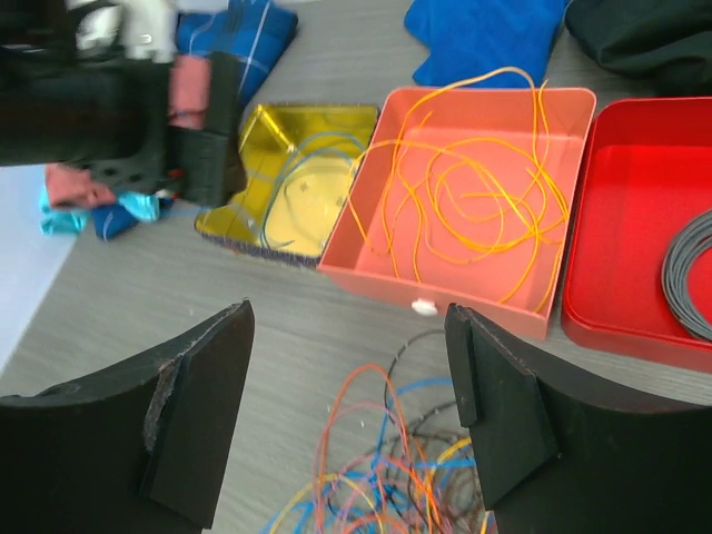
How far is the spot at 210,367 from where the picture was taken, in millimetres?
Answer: Estimated at 109 millimetres.
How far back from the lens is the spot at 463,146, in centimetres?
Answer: The camera is 43.5 centimetres from the spot at 463,146.
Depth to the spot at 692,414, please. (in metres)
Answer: About 0.044 metres from the camera.
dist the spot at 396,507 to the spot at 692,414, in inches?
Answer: Straight line: 13.0 inches.
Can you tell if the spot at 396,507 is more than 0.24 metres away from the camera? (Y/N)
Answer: Y
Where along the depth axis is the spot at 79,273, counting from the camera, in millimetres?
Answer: It's 587 millimetres away.
